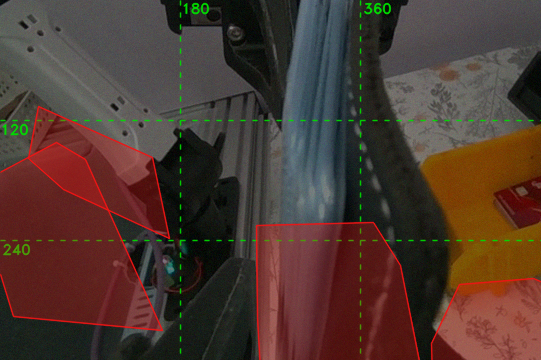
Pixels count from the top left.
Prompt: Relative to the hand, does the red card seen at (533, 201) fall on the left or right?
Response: Right.

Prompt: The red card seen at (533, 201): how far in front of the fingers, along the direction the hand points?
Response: The red card seen at (533, 201): 12.5 inches.

